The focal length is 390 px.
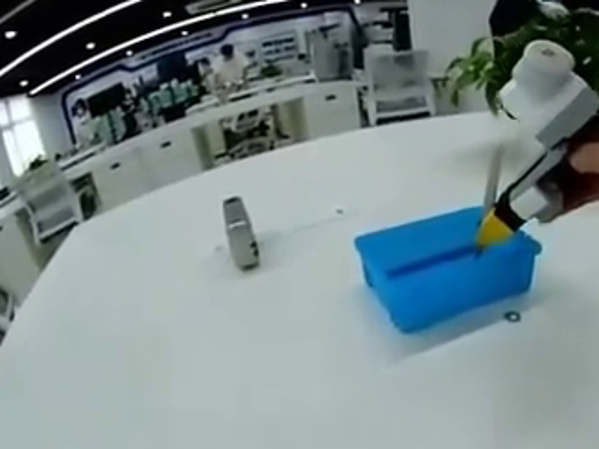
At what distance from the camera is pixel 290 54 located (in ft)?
17.531

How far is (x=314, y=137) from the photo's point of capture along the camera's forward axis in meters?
2.731

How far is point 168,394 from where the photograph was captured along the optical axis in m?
0.340

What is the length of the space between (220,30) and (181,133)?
3.528 meters

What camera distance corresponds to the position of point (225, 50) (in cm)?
509.1

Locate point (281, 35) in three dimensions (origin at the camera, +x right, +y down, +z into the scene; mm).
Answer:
(-407, -2796, 5298)

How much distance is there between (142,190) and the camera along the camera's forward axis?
2.553 m

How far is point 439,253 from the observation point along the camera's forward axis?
1.422 feet

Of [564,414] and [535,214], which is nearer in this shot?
[564,414]

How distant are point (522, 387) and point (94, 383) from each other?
0.443 meters

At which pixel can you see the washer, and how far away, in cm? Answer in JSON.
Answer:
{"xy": [511, 315], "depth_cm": 32.0}

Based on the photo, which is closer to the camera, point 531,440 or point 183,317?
point 531,440

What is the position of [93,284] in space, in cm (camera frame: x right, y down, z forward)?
(-37.6, 8.5, 62.6)

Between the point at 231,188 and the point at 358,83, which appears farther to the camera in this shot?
the point at 358,83

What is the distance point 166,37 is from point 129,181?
3.680 metres

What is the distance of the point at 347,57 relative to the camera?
321.1cm

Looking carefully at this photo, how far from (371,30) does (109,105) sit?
12.669 feet

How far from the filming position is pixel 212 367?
36.0cm
